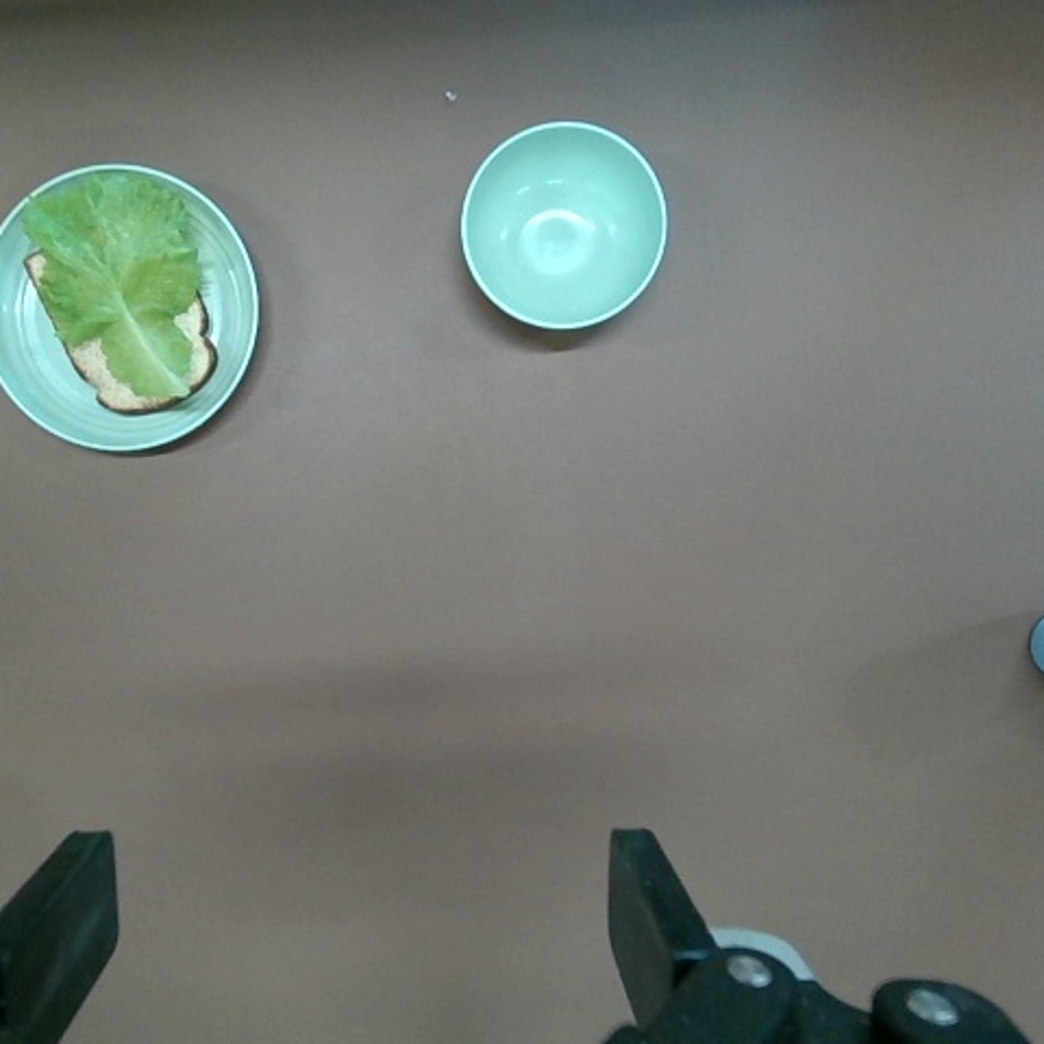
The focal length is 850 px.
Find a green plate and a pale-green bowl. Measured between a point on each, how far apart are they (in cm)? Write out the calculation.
Green plate: at (35, 375), depth: about 60.6 cm
Pale-green bowl: at (564, 222), depth: about 59.3 cm
Difference in the image plane: about 39.3 cm
Depth difference = 60.6 - 59.3 = 1.3 cm
Total distance = sqrt(difference in the image plane^2 + depth difference^2) = sqrt(39.3^2 + 1.3^2) = 39.3 cm
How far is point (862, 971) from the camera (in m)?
0.636
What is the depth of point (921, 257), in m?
0.601
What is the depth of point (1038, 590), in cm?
61.5
